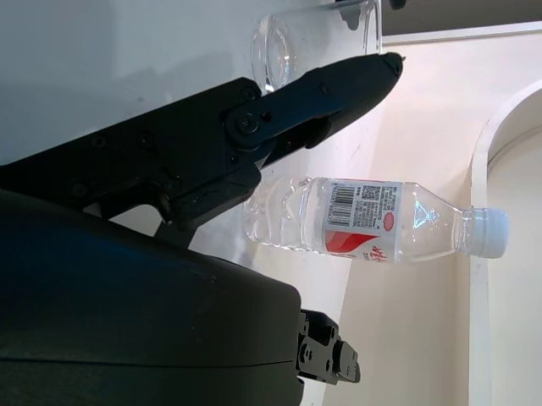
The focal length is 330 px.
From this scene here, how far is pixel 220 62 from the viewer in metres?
0.203

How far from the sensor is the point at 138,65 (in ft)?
0.486

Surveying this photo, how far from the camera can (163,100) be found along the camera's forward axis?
0.533 ft

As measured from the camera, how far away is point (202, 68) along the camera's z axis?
189 millimetres

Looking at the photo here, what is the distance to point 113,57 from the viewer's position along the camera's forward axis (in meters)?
0.137

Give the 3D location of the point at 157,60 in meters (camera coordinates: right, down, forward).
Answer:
(-0.058, -0.069, 0.158)

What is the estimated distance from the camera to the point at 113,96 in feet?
0.452

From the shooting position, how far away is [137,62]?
148 millimetres

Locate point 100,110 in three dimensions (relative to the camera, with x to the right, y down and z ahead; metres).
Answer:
(-0.071, -0.038, 0.133)

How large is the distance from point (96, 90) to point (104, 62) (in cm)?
1.3

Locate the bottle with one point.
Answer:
(373, 220)

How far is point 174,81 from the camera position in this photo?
0.169m
